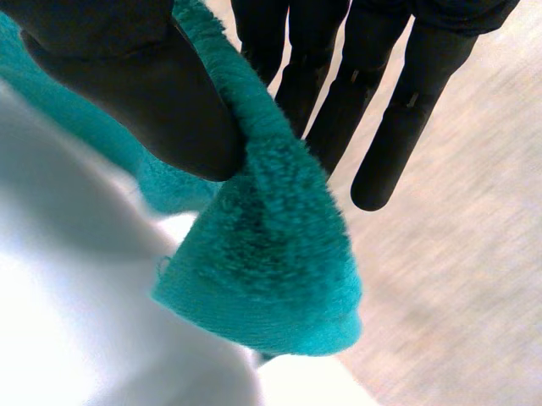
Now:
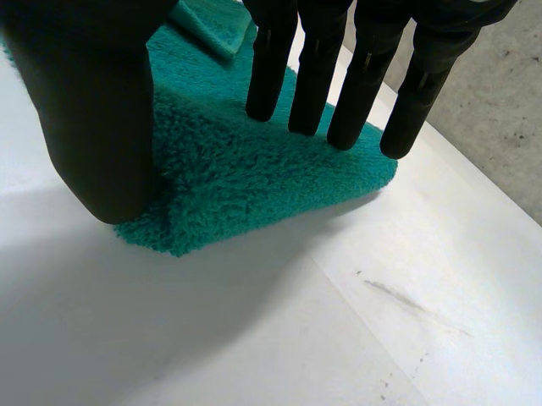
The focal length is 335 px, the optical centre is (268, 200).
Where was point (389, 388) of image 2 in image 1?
out of view
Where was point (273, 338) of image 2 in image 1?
out of view
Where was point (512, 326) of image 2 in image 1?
out of view
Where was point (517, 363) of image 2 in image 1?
out of view
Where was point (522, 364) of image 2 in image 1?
out of view
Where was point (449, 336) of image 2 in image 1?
out of view
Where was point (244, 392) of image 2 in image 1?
out of view
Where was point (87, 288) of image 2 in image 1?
out of view
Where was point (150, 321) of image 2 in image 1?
out of view
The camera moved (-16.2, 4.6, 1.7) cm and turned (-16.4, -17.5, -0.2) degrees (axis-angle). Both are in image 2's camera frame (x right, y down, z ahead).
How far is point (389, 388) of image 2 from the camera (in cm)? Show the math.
Match in image 1: out of view, so can't triangulate
Depth ≈ 13.8 cm
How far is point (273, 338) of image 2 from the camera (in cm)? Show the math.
Match in image 1: out of view, so can't triangulate
Depth ≈ 12.8 cm
